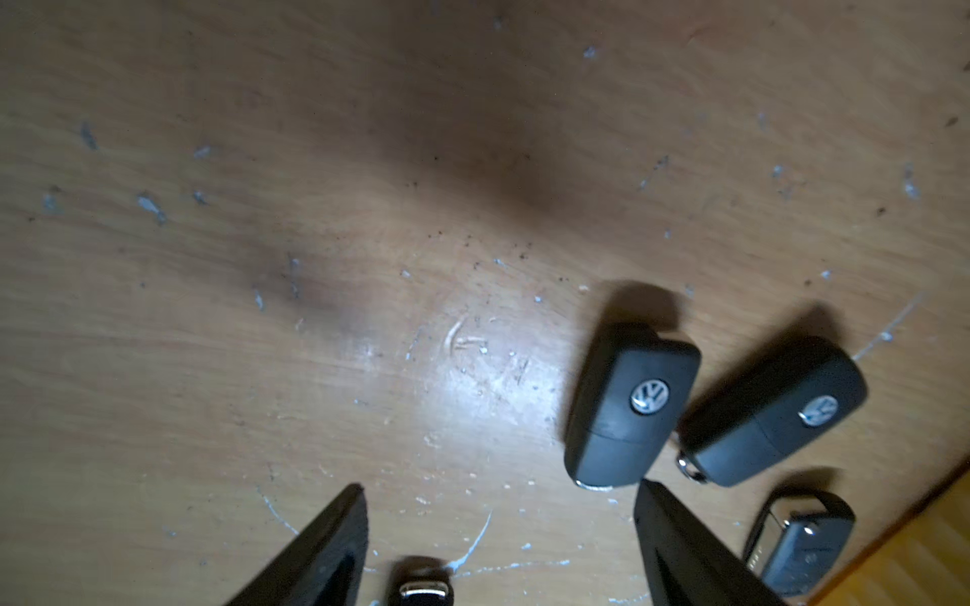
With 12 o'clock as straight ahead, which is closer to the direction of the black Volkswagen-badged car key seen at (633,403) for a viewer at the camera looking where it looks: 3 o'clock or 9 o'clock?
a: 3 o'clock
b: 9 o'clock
a: 3 o'clock
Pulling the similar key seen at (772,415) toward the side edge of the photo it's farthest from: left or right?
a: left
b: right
a: left
